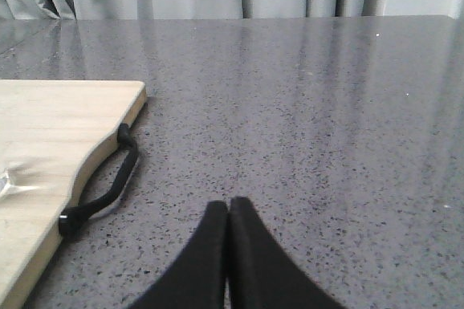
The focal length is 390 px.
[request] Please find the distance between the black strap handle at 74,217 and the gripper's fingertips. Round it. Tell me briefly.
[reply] I estimate 13cm.
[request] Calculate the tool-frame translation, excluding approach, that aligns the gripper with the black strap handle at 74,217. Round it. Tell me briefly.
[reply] Move the gripper 8cm left and 5cm down.
